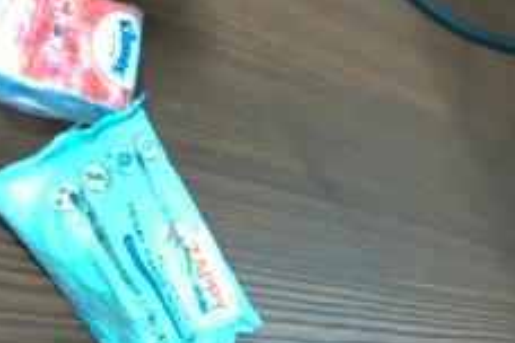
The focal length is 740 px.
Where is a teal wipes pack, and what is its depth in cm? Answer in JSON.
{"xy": [93, 201], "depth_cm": 29.2}
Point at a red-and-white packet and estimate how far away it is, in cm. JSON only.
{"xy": [48, 57], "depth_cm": 30.2}
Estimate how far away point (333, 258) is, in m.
0.404
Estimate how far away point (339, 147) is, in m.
0.436
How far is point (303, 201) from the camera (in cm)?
40.3
